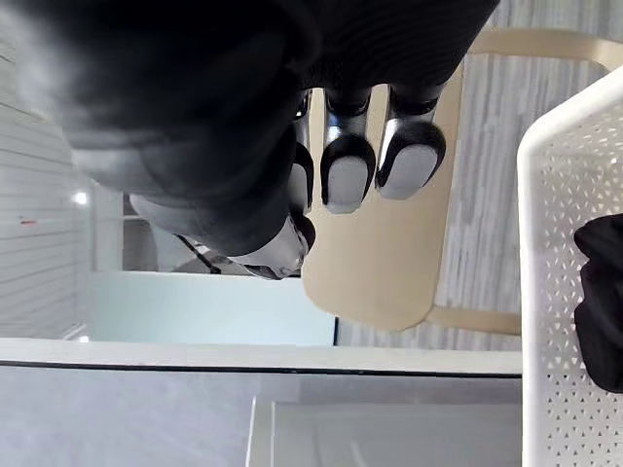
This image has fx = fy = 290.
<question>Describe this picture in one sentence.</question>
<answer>A black robotic hand with silver and grey fingertips hangs in a sideways view of a room, with a beige chair behind it and a white perforated basket holding something black at the right.</answer>
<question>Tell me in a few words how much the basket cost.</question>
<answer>Can't tell from the photo.</answer>
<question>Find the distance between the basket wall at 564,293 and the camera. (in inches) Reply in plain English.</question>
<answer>10.2 in or so.</answer>
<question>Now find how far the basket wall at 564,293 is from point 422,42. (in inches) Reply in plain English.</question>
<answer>I'd say 11.7 in.</answer>
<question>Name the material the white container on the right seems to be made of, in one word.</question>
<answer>Plastic</answer>
